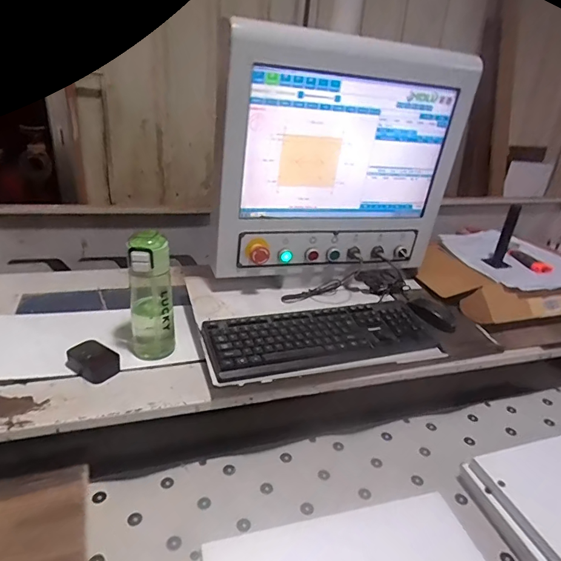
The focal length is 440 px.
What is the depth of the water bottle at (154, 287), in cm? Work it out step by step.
Opposite edges: (146, 230), (154, 360)
Physical span ≈ 22.3 cm
Apparent span = √((154 − 146)² + (360 − 230)²) = 130 px
Distance from the camera = focal length × physical span ÷ apparent span = 440 × 22.3 ÷ 130 = 75.5 cm
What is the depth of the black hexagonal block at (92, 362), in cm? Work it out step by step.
Opposite edges: (66, 362), (120, 362)
Physical span ≈ 9.0 cm
Apparent span = 120 − 66 = 54 px
Distance from the camera = focal length × physical span ÷ apparent span = 440 × 9.0 ÷ 54 = 73.3 cm
